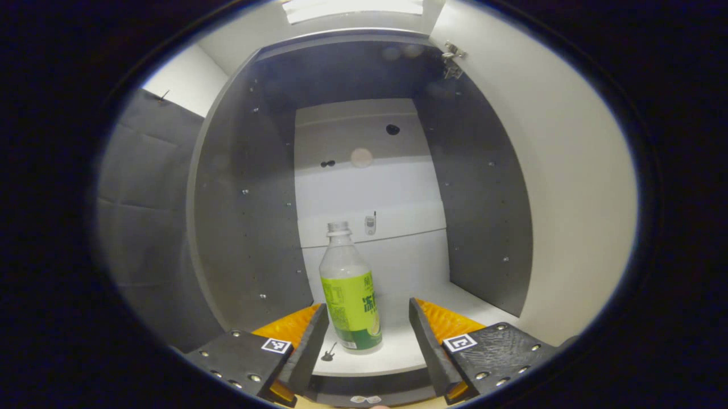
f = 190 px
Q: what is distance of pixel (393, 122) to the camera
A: 48.0 centimeters
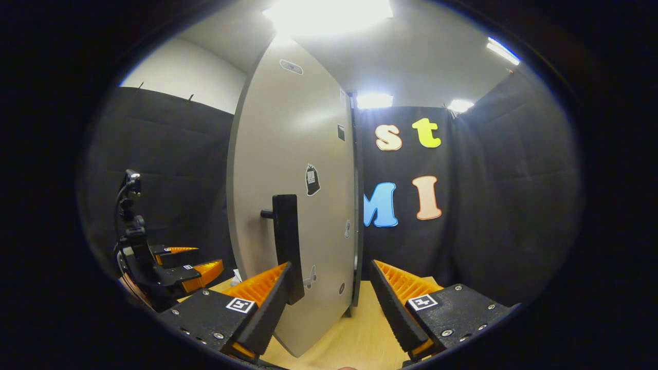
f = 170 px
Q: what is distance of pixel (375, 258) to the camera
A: 86.8 centimeters
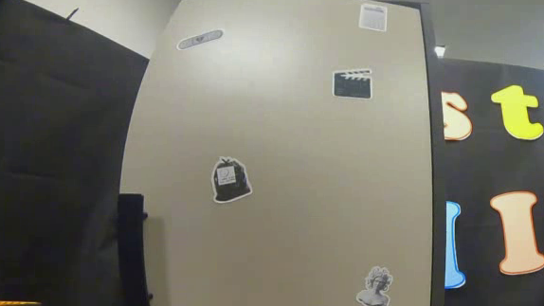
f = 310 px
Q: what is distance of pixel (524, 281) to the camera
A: 56.7 centimeters
